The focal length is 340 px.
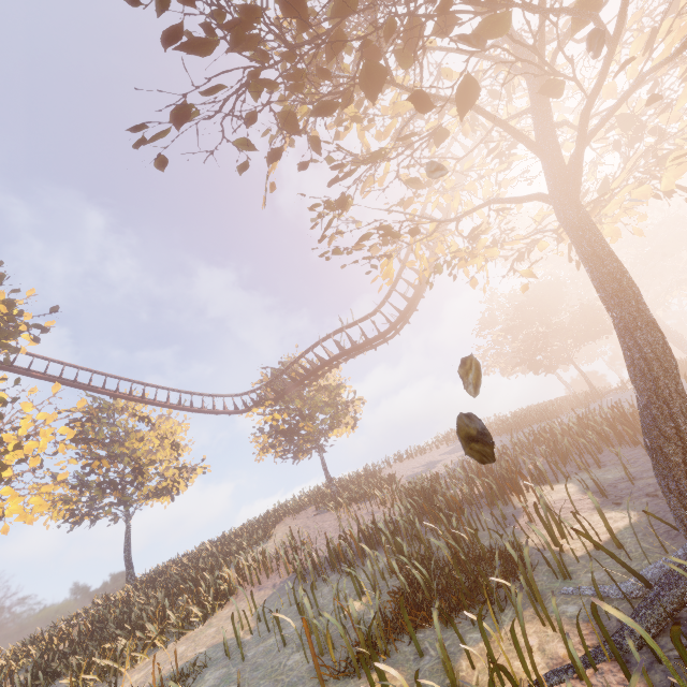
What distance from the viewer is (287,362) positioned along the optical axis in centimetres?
3092

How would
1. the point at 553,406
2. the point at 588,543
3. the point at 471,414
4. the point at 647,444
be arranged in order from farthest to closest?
the point at 553,406 → the point at 588,543 → the point at 647,444 → the point at 471,414

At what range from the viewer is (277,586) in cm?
1245

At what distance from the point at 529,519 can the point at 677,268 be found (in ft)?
161

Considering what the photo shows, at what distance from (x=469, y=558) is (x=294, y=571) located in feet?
28.3

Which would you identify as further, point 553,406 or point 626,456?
point 553,406

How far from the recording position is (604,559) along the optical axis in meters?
5.72

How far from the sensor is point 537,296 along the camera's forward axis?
107ft

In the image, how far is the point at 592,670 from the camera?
3770 millimetres

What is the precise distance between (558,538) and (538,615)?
2914 millimetres

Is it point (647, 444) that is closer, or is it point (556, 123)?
point (647, 444)

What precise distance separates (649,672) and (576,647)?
84 cm

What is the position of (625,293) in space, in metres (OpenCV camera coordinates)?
(3.81, -0.67, 4.64)

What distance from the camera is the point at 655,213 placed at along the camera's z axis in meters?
51.2

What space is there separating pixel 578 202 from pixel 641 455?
8690 millimetres

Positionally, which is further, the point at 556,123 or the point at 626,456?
the point at 626,456

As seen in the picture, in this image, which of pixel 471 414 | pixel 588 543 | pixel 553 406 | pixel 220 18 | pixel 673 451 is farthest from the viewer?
pixel 553 406

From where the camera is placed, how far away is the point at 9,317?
17453mm

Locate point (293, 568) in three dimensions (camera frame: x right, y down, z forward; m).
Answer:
(-1.93, 8.71, 13.30)

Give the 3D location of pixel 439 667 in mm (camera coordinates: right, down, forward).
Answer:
(1360, 4582, 4863)

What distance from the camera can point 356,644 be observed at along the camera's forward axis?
6027 millimetres

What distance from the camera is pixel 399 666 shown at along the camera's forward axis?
17.3 feet

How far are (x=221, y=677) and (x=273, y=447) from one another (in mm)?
18786
